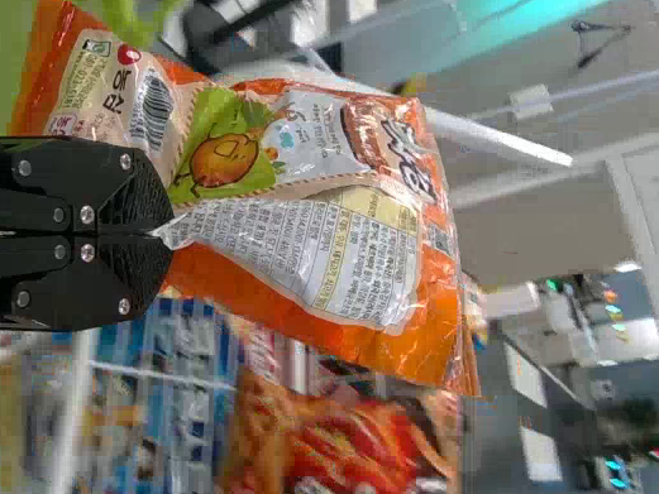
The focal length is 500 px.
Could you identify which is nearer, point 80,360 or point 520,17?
point 80,360

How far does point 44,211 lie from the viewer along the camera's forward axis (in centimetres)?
11.6

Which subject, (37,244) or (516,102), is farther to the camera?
(516,102)

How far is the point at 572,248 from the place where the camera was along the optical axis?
1855 mm

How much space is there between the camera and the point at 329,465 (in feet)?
1.261

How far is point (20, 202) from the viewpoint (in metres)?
0.109

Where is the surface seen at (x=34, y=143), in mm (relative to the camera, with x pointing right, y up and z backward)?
(-70, 25, -118)

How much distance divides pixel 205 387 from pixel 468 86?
5.574ft

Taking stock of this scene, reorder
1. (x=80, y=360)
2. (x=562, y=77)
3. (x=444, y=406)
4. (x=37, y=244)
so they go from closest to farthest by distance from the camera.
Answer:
(x=37, y=244) → (x=80, y=360) → (x=444, y=406) → (x=562, y=77)

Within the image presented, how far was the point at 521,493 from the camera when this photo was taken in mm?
4650

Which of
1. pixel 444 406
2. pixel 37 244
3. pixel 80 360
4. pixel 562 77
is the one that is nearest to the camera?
pixel 37 244

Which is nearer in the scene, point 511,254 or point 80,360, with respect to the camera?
point 80,360

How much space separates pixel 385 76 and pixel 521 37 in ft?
1.876

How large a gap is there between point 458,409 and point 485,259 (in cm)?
155.9

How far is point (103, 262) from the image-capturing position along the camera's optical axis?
0.137m

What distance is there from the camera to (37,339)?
0.517 metres

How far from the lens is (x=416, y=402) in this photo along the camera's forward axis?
1.402ft

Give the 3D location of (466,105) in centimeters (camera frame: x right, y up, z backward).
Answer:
(51.3, 53.4, -184.5)

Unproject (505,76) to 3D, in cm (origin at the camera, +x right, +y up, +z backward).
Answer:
(64.1, 62.4, -177.8)

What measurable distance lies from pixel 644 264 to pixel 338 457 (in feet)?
0.951

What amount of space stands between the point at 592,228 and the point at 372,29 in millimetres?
1288

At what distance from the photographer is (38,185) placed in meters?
0.115

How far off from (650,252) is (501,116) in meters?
1.433
